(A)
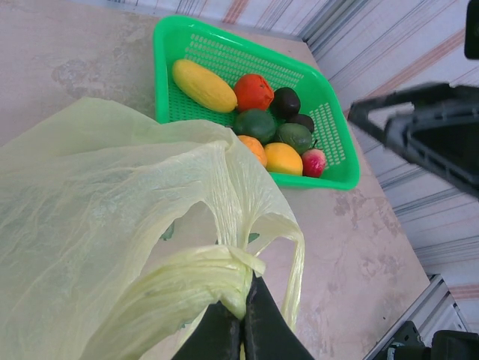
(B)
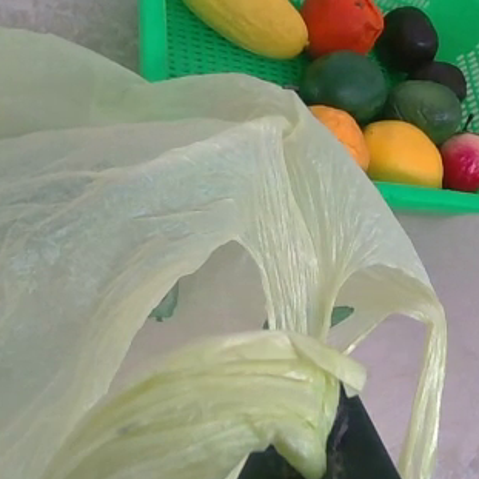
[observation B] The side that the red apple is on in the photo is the right.
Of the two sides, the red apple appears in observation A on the right.
